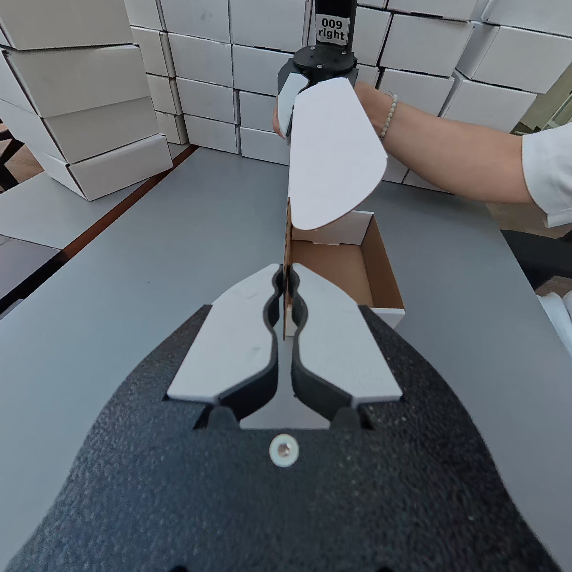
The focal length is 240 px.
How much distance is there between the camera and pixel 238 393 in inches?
2.55

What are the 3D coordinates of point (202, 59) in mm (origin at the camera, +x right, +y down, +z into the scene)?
(-133, -362, 384)

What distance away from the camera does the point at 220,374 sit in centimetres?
6.8

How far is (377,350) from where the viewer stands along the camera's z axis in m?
0.076

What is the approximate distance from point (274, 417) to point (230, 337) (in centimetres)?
15.3

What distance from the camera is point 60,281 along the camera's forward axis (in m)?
0.264

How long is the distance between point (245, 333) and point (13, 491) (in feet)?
0.722

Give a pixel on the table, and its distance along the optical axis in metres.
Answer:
(155, 247), 0.310 metres

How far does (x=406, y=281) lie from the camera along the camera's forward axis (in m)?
0.315

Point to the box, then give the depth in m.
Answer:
[340, 272], 0.311 m

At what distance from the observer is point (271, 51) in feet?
1.163

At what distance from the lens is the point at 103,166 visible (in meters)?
0.344

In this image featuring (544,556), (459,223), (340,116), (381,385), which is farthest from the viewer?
(459,223)

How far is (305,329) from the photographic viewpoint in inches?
3.27

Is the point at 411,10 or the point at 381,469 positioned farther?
the point at 411,10

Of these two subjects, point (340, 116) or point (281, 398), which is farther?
point (281, 398)

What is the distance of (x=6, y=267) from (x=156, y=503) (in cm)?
37.2

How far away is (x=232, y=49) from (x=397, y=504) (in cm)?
52.4

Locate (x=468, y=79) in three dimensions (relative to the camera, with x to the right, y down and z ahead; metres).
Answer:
(0.264, -0.300, 0.348)
